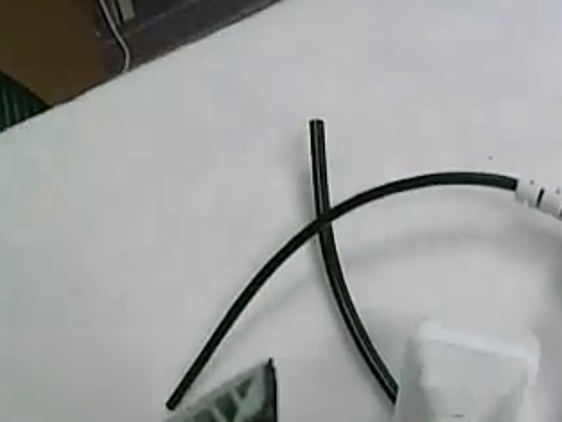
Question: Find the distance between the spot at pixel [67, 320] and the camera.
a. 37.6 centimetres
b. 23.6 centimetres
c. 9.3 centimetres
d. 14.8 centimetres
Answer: b

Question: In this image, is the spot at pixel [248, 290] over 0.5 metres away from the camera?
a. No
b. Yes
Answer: a

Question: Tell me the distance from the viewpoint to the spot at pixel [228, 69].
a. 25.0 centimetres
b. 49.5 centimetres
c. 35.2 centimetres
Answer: a

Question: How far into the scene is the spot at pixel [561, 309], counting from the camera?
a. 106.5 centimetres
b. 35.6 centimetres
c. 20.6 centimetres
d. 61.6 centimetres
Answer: c

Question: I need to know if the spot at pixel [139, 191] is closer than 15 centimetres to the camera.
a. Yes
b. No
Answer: b

